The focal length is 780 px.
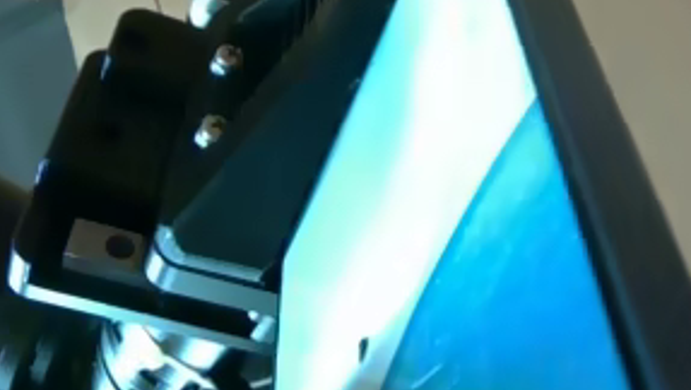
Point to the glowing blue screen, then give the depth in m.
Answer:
(494, 316), 0.065 m

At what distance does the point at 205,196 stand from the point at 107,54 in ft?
0.181

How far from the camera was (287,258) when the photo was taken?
5.89 inches

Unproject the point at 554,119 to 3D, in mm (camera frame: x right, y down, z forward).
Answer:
(17, -6, 65)

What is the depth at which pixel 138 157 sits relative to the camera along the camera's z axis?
6.80 inches

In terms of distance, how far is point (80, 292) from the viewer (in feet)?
0.526

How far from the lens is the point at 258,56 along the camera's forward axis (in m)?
0.165

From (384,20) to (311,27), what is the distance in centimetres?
1.4

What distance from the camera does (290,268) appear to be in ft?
0.488

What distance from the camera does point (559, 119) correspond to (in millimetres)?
65

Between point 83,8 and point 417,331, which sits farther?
point 83,8

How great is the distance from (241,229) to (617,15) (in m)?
0.800

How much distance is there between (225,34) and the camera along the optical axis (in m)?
0.168

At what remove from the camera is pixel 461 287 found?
0.074m

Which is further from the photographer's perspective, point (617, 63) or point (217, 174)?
point (617, 63)

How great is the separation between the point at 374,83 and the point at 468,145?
0.156 ft

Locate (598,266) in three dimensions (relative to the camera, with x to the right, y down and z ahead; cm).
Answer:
(1.7, 0.5, 5.4)

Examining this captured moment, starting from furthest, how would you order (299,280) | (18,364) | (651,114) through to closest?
(651,114), (18,364), (299,280)
